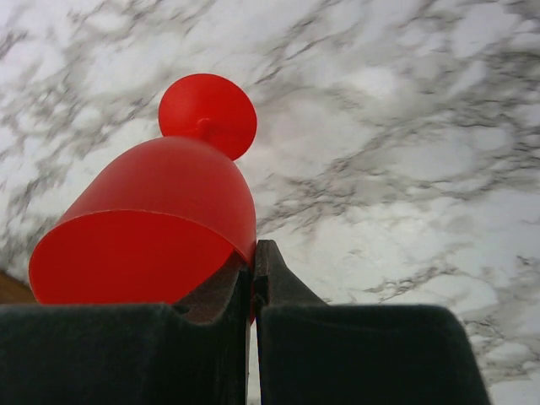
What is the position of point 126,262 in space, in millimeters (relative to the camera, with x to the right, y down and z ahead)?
(-69, 28, 158)

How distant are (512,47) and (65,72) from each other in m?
0.476

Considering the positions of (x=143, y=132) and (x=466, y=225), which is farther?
(x=143, y=132)

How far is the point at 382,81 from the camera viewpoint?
331 millimetres

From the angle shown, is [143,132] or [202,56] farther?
[143,132]

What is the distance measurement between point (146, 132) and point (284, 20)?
0.197 m

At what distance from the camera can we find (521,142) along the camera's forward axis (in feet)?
1.055

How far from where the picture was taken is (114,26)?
0.366 m

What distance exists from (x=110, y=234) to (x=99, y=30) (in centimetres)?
32.5

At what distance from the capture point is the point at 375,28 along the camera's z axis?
0.322 m

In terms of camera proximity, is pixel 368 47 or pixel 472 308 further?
pixel 472 308

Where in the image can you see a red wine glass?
[156,223]

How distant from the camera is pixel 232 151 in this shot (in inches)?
9.68

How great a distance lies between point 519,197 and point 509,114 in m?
0.084

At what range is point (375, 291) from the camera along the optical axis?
15.07 inches

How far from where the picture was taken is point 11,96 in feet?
1.342

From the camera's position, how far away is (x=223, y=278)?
0.318ft

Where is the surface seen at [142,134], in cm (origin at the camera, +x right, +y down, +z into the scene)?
(-15.2, -8.2, 38.9)
